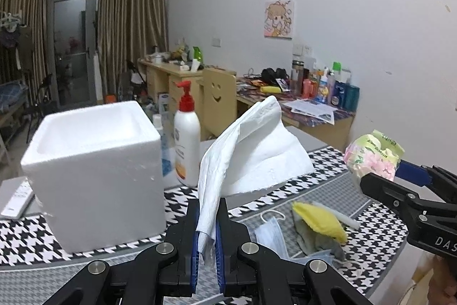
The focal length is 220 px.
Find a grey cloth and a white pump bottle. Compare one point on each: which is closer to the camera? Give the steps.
Grey cloth: pixel (315, 239), depth ≈ 28.6 cm
White pump bottle: pixel (187, 137), depth ≈ 38.6 cm
Comparison: 28.6 < 38.6
Closer to the camera: grey cloth
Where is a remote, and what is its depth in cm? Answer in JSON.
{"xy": [19, 199], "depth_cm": 31.4}
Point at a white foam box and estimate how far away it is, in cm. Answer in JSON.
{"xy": [93, 171], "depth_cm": 22.6}
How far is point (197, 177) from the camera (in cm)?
43.0
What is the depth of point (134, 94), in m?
3.05
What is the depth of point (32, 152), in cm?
20.5
